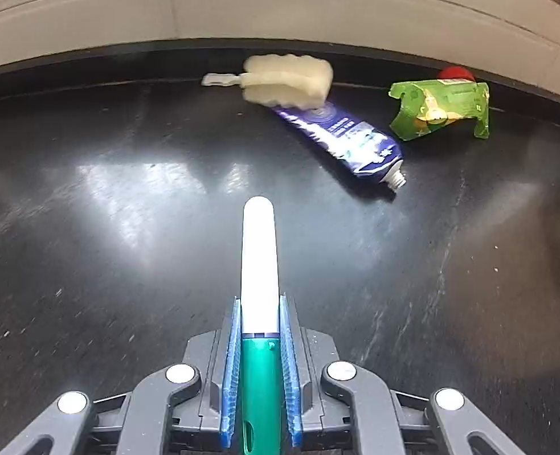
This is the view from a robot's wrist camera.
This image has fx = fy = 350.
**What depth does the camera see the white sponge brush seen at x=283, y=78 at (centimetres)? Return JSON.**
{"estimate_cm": 28.7}

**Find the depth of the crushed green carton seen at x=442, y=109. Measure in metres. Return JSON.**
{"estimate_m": 0.280}

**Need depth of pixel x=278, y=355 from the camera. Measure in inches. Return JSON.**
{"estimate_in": 4.1}

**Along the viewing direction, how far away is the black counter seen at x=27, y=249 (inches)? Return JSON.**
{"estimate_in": 9.1}

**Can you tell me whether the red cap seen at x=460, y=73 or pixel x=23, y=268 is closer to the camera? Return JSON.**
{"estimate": "pixel x=23, y=268"}

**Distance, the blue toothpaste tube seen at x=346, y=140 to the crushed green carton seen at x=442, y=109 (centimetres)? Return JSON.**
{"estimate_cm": 9.9}

